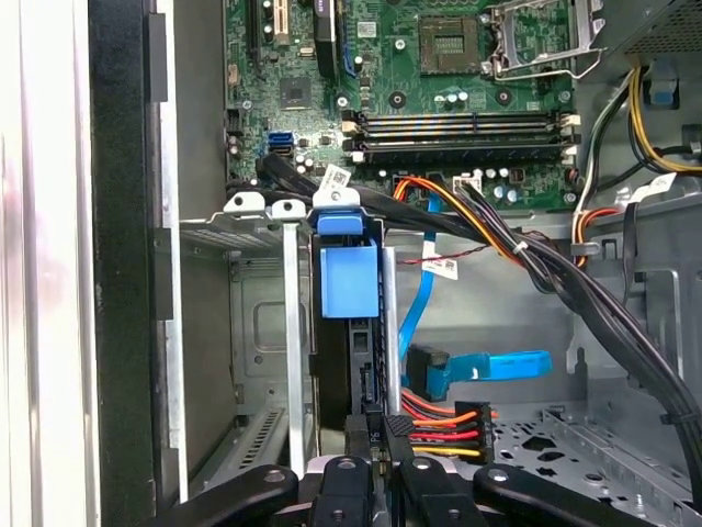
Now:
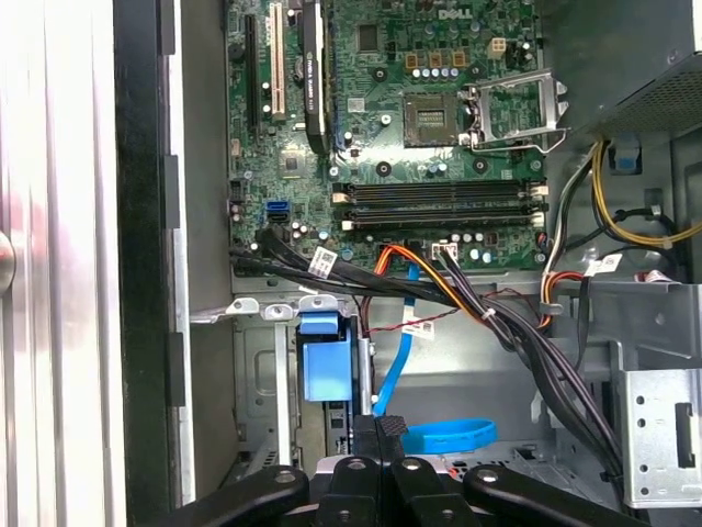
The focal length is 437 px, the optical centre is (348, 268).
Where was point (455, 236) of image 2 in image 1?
[478, 171]
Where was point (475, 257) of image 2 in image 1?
[499, 195]
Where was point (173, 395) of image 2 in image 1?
[159, 305]
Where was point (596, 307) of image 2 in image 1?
[641, 238]
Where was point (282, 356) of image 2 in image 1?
[292, 264]
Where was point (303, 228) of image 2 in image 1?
[308, 162]
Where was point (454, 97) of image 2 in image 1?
[475, 20]
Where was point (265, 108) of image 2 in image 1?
[267, 29]
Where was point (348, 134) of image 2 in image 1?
[358, 59]
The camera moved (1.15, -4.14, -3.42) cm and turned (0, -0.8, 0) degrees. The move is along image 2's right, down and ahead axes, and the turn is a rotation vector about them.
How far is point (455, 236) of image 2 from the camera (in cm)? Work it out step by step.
Same point in image 1: (478, 171)
Lens distortion: small
Corrected for the turn = (478, 171) rotated by (0, 0.8, 0) degrees = (485, 171)
Parallax in y = 171 − 236 = -65 px
Pixels from centre = 171 − 268 = -97 px
Depth = (focal length × move down − pixels from centre × move ahead) / parallax = (437 × (-4.14) − (-97) × (-3.42)) / (-65) = (-1809.18 − 331.74) / (-65) = -2140.92 / (-65) = 32.9 cm
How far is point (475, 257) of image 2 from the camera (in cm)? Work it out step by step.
Same point in image 1: (499, 195)
Lens distortion: small
Corrected for the turn = (499, 195) rotated by (0, 0.8, 0) degrees = (506, 195)
Parallax in y = 195 − 257 = -62 px
Pixels from centre = 195 − 268 = -73 px
Depth = (focal length × move down − pixels from centre × move ahead) / parallax = (437 × (-4.14) − (-73) × (-3.42)) / (-62) = (-1809.18 − 249.66) / (-62) = -2058.84 / (-62) = 33.2 cm
